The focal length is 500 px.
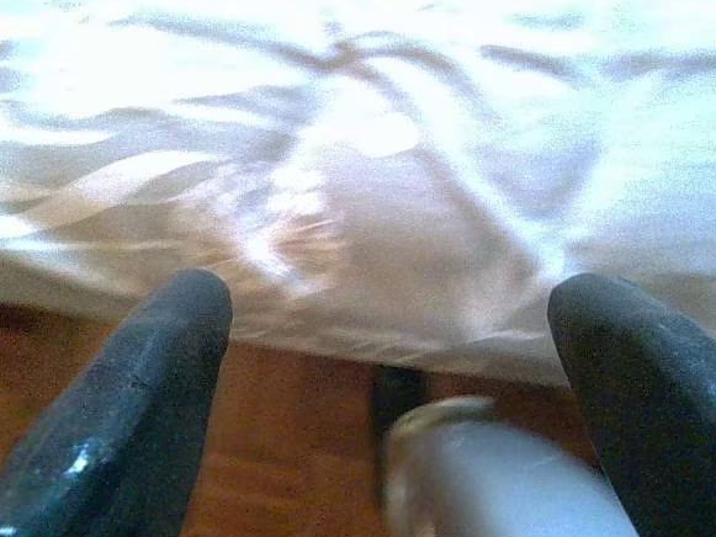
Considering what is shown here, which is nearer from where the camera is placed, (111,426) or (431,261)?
(111,426)

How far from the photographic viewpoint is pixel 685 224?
22.1 centimetres

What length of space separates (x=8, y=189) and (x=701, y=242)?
322 mm

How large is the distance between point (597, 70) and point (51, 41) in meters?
0.255

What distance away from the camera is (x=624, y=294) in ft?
0.275

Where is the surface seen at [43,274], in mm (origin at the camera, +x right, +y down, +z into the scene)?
(-160, 3, 247)

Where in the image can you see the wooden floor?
(292,455)

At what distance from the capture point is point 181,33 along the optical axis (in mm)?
227

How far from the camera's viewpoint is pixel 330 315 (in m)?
0.247

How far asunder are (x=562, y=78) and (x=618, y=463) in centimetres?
19.5

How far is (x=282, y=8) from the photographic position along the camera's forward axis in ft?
0.751

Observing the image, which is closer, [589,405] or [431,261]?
[589,405]

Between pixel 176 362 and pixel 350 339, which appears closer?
pixel 176 362

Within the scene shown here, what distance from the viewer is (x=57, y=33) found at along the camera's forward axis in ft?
0.748

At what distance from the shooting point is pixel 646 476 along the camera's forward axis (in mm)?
72

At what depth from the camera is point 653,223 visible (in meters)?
0.222

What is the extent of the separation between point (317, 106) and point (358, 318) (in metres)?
0.104

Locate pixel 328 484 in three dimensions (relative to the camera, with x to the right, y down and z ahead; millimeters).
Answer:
(-39, 279, 631)
